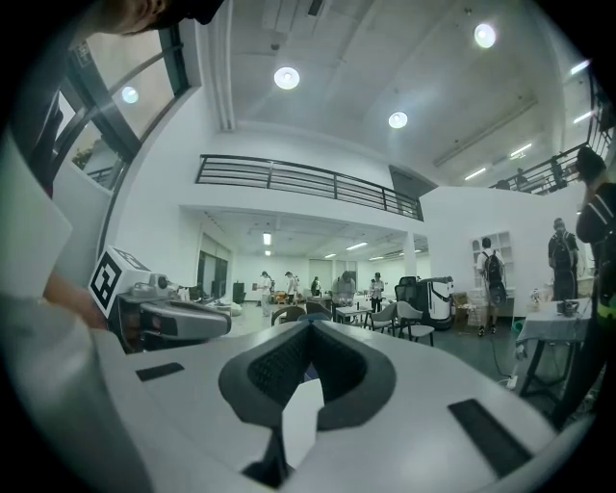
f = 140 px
Which is closer to the camera if you compare the point at <206, 155> and the point at <366, 119>?

the point at <206, 155>

The point at <396, 126> is how far from the camera?

3.33 m

Tell me the distance from the viewpoint to the point at <230, 122>.

3.06 m

